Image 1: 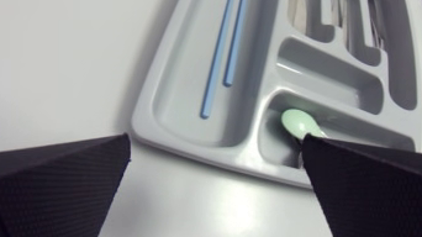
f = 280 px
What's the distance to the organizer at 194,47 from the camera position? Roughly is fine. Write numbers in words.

twenty-five centimetres

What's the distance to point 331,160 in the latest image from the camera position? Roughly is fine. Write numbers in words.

nine centimetres

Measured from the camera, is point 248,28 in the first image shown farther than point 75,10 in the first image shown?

yes

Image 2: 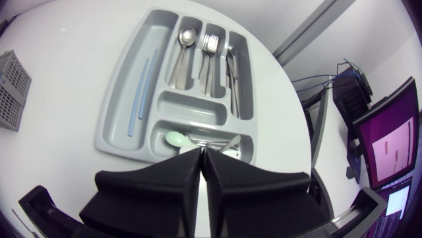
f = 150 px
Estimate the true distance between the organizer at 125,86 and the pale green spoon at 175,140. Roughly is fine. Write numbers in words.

fifteen centimetres

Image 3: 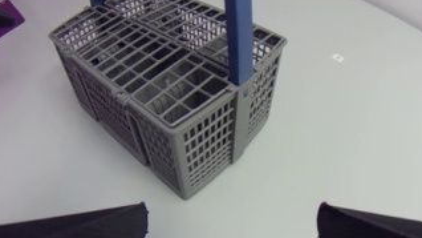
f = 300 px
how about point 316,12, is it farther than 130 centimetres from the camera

no

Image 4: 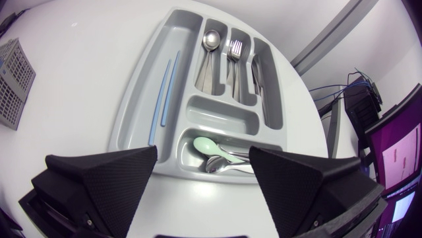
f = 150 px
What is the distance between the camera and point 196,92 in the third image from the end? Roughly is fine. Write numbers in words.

twenty-seven centimetres

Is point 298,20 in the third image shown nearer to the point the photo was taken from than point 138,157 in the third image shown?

no

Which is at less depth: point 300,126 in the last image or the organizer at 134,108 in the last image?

the organizer at 134,108 in the last image

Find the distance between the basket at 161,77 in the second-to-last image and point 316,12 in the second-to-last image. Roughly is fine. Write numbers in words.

forty-three centimetres

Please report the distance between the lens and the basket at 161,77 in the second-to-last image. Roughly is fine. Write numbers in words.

twenty-four centimetres

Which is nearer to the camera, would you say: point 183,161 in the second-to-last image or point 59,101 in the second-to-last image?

point 183,161 in the second-to-last image

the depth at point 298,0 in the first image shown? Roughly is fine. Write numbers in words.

thirty centimetres

